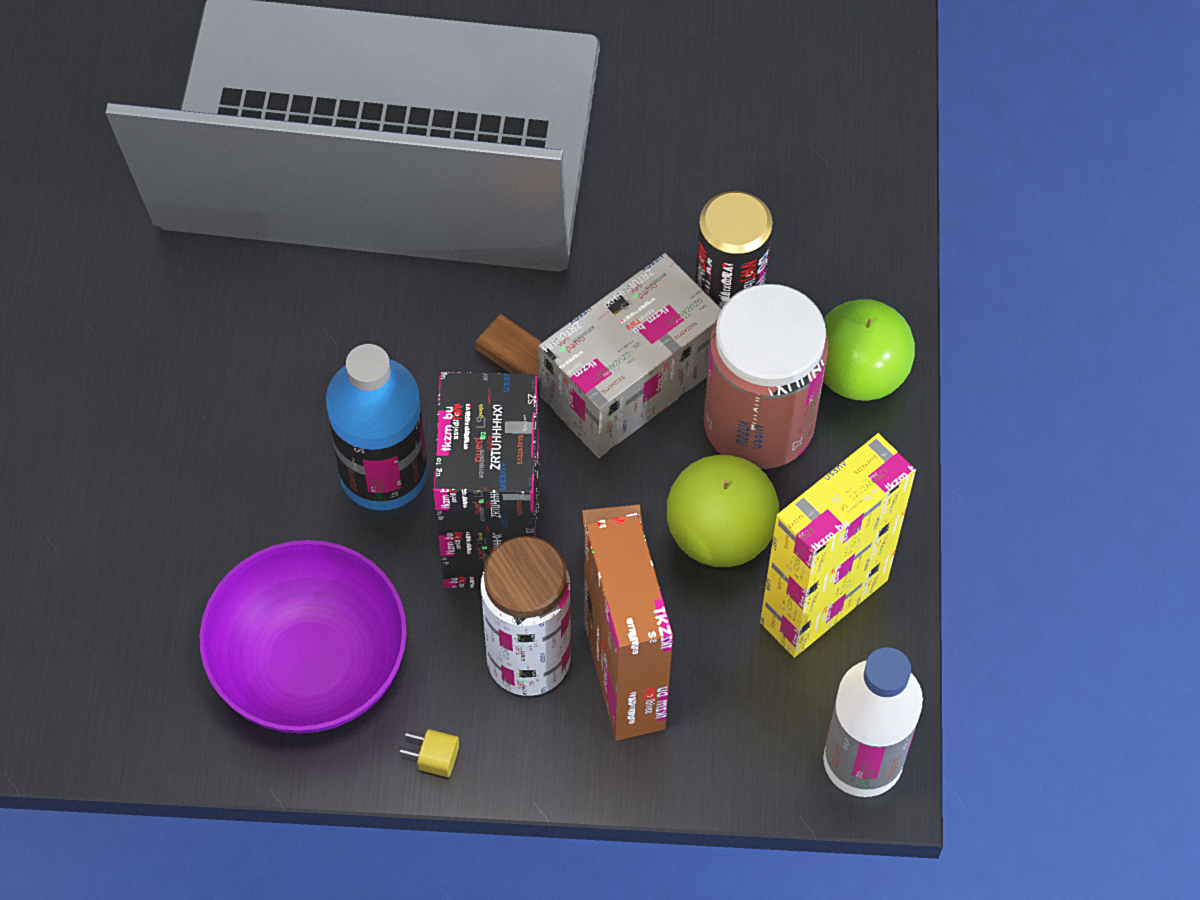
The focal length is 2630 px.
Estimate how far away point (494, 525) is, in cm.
182.7
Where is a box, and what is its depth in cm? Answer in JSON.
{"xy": [484, 468], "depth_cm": 178.7}
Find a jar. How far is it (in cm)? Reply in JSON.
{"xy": [765, 375], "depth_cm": 184.4}
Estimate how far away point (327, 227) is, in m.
2.02
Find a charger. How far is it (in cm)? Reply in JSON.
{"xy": [435, 752], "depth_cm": 184.1}
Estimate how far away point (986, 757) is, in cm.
261.1
